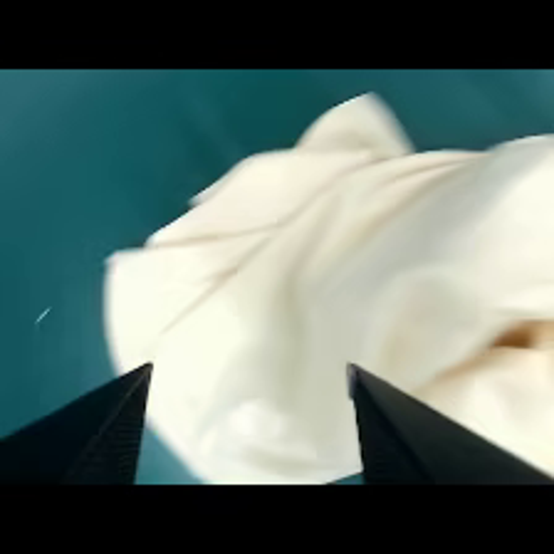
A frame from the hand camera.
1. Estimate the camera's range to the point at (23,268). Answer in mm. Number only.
404
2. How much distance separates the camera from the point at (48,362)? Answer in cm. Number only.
39.6
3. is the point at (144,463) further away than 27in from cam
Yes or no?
No
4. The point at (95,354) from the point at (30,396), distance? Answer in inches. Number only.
2.0
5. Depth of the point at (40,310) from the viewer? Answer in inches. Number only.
15.7
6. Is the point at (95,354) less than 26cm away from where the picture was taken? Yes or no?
No
